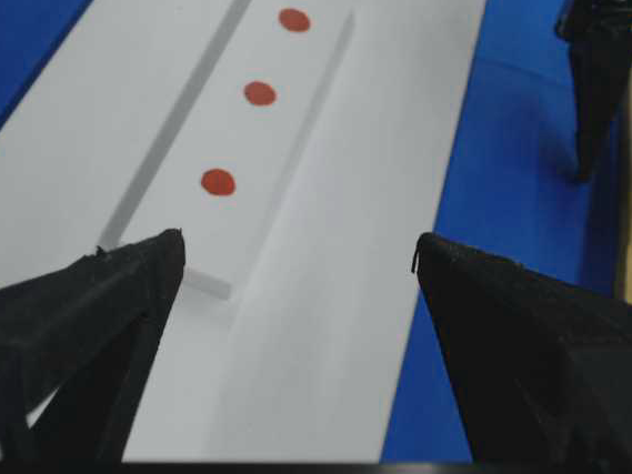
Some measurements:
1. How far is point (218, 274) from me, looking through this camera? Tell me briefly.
Its depth is about 0.326 metres.
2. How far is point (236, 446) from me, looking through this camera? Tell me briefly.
Its depth is about 0.307 metres.
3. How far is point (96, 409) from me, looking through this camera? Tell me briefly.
Its depth is about 0.129 metres.
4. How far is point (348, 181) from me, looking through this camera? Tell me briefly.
Its depth is about 0.394 metres.
